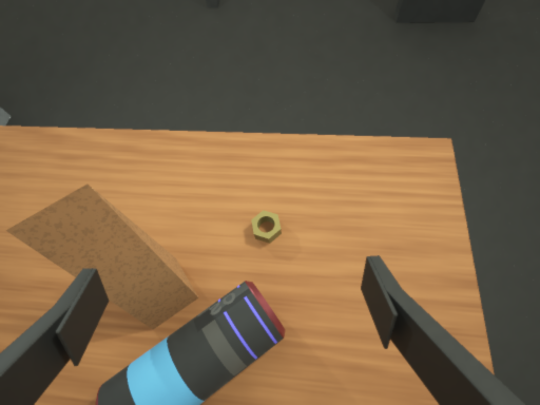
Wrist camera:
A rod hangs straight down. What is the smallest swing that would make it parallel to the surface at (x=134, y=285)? 17 deg
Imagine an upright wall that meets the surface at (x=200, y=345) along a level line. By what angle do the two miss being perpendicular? 4 deg
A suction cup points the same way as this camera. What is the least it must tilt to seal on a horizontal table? 26 deg
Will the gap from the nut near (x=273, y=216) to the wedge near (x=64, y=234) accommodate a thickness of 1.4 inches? Yes
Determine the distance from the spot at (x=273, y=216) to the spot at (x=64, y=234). 6.7 inches
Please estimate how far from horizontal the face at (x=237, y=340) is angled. 23 deg
